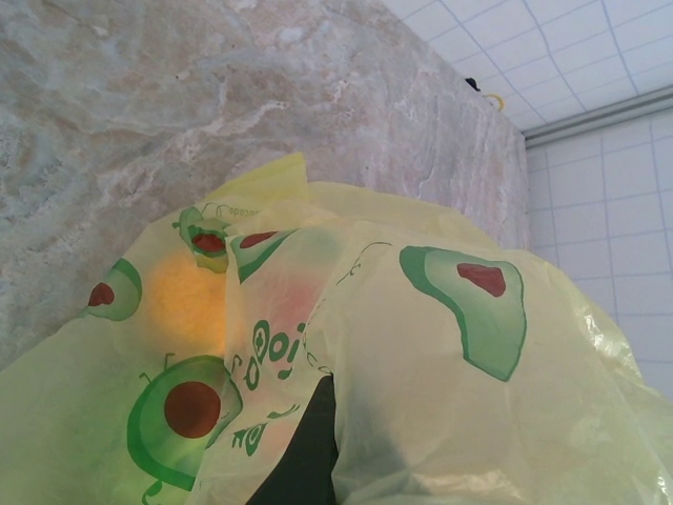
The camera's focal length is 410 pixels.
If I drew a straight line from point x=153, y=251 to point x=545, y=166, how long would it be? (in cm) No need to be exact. It comes to 82 centimeters.
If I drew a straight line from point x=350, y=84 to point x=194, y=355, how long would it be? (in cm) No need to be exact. It comes to 31 centimeters.
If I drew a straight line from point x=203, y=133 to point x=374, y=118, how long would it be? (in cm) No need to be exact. It comes to 22 centimeters.
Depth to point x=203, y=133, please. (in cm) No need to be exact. 29 centimeters or so.
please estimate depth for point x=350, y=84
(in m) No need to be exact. 0.43 meters from the camera.
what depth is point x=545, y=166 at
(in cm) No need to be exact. Maybe 83 centimeters.
